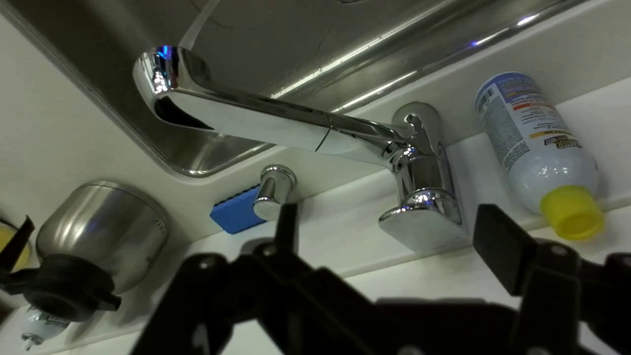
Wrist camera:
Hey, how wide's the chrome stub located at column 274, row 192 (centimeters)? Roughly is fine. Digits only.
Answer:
4
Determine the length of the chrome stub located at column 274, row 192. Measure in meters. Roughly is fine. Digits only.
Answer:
0.08
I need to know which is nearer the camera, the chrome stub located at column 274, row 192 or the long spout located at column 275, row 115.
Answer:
long spout
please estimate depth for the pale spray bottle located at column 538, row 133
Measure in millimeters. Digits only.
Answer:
306
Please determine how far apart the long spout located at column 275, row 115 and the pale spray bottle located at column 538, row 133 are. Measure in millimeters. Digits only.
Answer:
221
